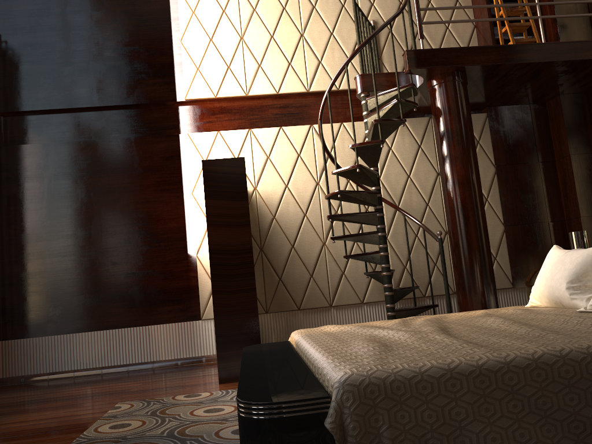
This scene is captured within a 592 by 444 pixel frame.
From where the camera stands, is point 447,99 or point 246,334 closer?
point 246,334

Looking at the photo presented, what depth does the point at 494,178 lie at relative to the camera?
511 cm

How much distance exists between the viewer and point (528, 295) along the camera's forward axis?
14.2 ft

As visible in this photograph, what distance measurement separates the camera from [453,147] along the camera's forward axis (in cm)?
413

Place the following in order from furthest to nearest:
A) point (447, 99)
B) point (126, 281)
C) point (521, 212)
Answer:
1. point (521, 212)
2. point (126, 281)
3. point (447, 99)

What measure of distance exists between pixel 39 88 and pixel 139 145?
109 centimetres

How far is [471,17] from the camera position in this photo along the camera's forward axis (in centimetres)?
532

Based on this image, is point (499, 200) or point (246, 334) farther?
point (499, 200)

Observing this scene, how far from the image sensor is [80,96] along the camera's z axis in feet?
16.0

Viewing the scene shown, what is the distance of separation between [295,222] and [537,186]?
2459mm

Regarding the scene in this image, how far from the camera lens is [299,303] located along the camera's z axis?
15.7 ft

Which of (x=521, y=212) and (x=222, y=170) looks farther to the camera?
(x=521, y=212)

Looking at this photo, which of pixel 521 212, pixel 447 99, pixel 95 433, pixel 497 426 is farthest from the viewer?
pixel 521 212

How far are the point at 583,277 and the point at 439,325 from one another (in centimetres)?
66

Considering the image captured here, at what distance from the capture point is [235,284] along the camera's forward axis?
11.6 feet

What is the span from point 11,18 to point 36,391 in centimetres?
347

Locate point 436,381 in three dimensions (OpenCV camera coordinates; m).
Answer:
(0.35, 0.39, 1.26)

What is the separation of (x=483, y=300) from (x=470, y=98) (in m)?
2.02

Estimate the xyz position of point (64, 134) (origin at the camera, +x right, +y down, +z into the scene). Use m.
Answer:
(-2.21, -0.83, 4.89)

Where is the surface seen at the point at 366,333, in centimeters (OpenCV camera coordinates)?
(29, 46, 211)

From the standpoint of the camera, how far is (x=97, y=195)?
477 centimetres

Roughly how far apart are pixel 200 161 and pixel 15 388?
8.15 feet

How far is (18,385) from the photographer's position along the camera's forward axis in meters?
4.35
